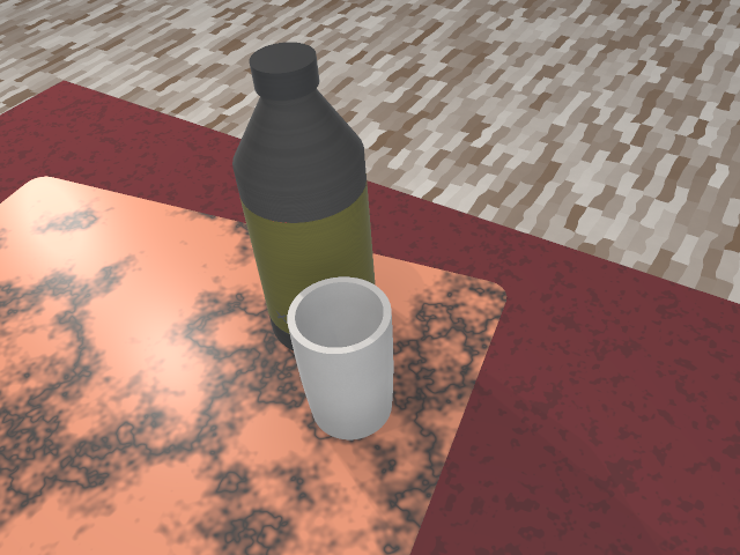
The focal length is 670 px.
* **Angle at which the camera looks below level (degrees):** 44
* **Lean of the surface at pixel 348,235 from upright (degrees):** 0
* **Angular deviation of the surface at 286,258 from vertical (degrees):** 0
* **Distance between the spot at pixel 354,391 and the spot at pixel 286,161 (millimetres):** 112
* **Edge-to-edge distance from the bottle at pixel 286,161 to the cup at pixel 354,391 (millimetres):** 13
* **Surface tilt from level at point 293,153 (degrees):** 59
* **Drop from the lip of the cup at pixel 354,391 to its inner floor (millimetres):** 71
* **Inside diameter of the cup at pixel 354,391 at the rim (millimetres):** 42
